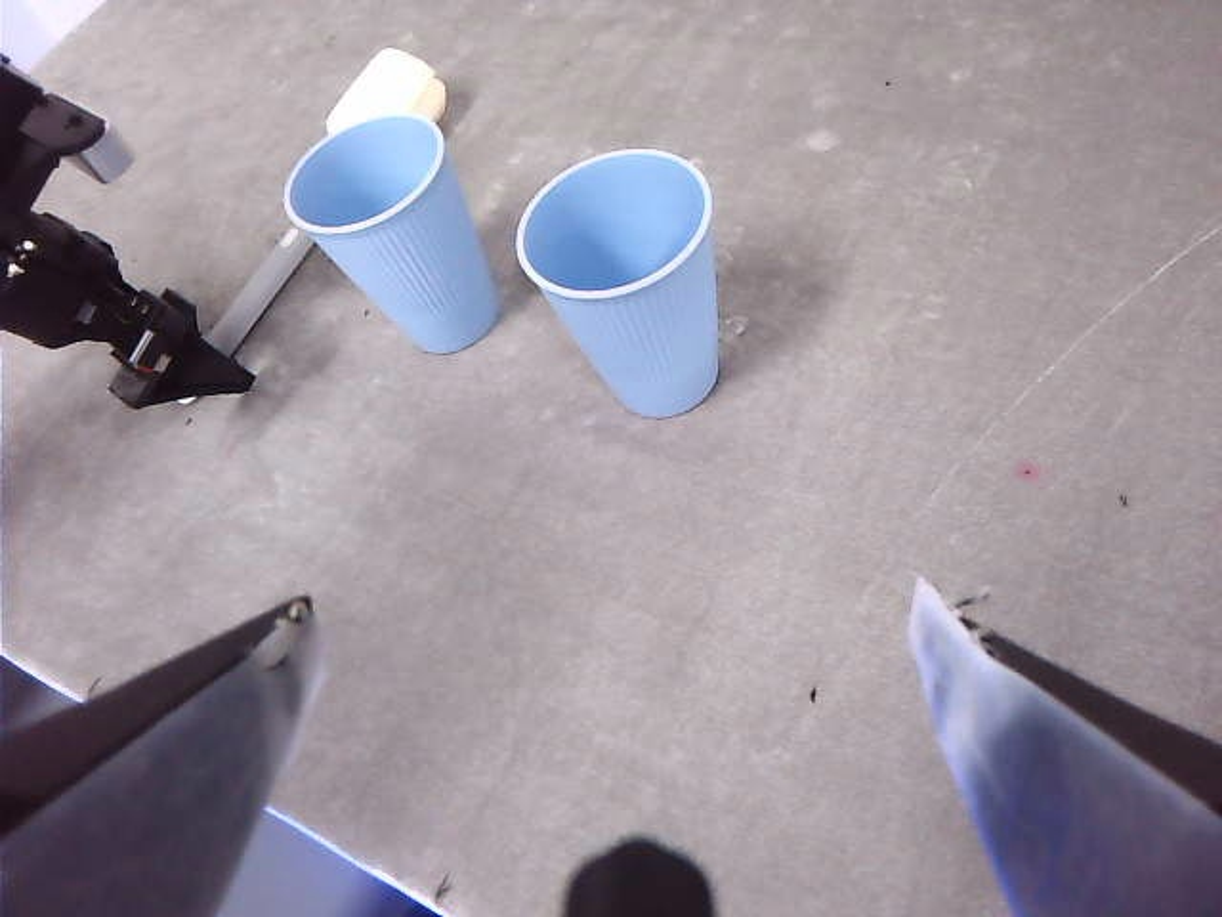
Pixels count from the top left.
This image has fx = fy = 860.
Do you know how wide the blue cup at column 617, row 234 is?
=> 0.073 m
Length of the blue cup at column 617, row 234 (longest side)?
=> 0.114 m
Report the depth value at the blue cup at column 617, row 234.
=> 0.400 m
